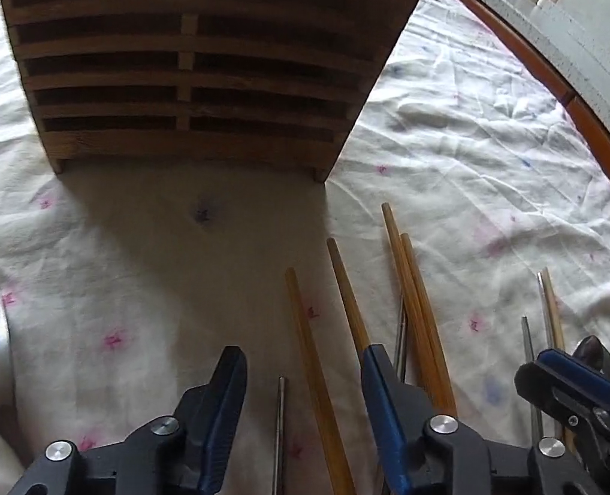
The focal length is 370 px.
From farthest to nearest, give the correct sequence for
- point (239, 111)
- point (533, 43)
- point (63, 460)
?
1. point (533, 43)
2. point (239, 111)
3. point (63, 460)

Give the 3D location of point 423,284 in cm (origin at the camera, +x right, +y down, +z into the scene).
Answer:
(6.1, 1.9, 18.6)

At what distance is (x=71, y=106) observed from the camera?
0.131 metres

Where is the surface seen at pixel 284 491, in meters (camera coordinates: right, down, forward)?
(-0.008, 0.092, 0.121)

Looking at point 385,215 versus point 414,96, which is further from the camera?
point 414,96

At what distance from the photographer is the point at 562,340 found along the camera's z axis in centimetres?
19.2

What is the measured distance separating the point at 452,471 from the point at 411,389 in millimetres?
33

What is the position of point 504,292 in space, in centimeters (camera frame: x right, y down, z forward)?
(12.0, 2.6, 20.1)

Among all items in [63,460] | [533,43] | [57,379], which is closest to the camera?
[63,460]

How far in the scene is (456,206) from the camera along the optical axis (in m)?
0.225

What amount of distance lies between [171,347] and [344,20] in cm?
14.2

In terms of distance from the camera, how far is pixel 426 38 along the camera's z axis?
0.363 metres

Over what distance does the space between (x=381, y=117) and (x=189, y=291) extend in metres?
0.182

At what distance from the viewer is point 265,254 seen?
171 mm

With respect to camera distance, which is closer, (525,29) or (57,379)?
(57,379)

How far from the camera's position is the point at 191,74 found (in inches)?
5.25

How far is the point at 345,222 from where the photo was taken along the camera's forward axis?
19.3cm

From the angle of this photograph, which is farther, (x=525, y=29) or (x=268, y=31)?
(x=525, y=29)

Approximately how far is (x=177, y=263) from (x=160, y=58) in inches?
3.42

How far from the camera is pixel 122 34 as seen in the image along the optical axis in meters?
0.109

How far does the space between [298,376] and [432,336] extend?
68 millimetres

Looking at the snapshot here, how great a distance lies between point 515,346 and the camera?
18.4 centimetres

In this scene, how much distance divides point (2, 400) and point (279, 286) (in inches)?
5.06
